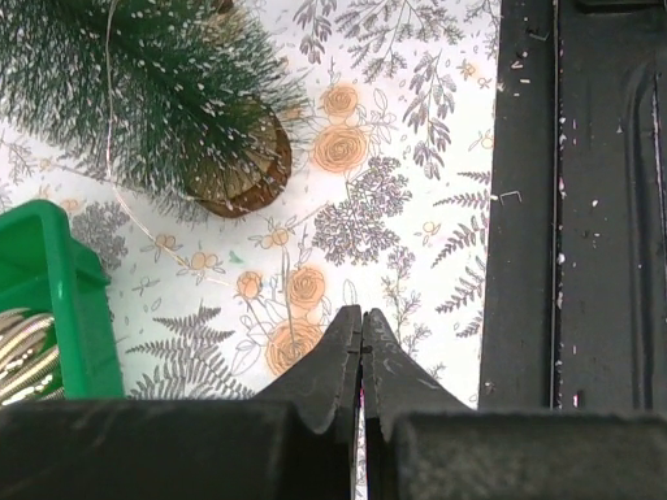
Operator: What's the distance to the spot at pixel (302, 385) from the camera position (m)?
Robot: 0.089m
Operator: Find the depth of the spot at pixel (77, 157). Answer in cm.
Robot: 42.7cm
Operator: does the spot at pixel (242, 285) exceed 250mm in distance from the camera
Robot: Yes
